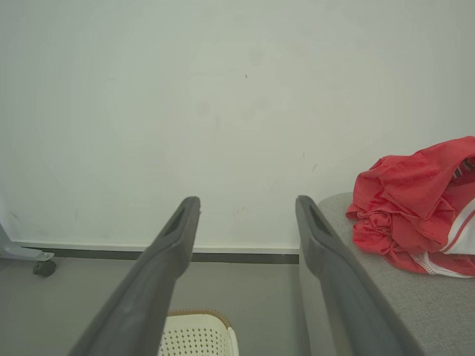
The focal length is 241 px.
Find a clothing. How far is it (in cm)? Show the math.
Pixel: (433, 207)
Endpoints: (423, 273), (440, 143)
Span in pixels = √((440 - 423)² + (273 - 143)²) = 131 px
True span ≈ 16.3 cm
Distance from the camera = focal length · true span / span in pixels = 241 · 16.3 / 131 = 30.0 cm
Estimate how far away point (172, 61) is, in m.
0.596
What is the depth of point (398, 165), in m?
0.322
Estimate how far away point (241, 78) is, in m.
0.599
